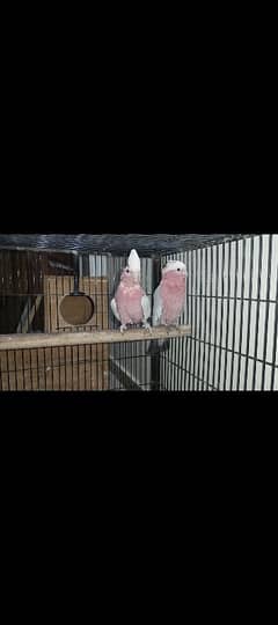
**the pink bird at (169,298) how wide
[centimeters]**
10

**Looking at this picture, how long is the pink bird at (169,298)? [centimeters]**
32

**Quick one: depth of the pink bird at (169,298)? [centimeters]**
147

